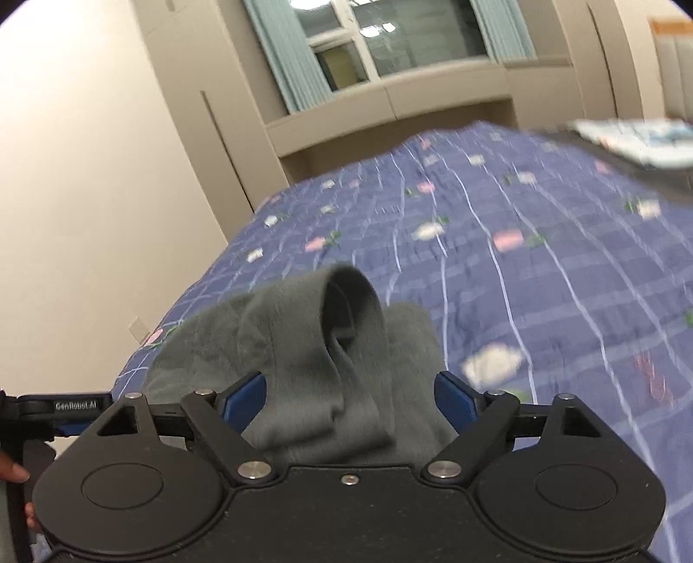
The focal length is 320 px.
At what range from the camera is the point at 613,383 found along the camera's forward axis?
16.7cm

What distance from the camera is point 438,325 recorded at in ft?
1.02

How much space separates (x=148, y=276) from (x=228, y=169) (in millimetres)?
813

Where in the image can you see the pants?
(302, 346)

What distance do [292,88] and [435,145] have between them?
136.7cm

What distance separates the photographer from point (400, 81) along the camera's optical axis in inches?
54.46

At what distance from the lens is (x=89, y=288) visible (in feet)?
3.20

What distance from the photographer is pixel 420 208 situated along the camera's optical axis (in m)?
0.59

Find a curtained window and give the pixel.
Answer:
(390,43)

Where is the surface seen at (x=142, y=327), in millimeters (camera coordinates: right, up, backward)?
(-924, -134, -1210)

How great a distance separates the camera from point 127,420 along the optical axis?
74mm

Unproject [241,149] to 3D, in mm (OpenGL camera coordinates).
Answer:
(-635, 853, -1647)

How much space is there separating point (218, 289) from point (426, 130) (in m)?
1.59

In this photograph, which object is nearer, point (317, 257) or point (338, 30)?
point (317, 257)

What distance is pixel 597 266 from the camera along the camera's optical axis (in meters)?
0.26

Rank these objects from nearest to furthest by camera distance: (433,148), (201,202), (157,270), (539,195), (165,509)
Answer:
(165,509)
(539,195)
(433,148)
(157,270)
(201,202)

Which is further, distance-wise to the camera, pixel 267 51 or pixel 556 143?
pixel 267 51

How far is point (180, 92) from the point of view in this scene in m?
1.45

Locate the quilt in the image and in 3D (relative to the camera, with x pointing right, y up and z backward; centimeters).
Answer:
(541, 259), at (20.7, 4.1, -30.9)

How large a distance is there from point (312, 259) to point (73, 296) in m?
1.05
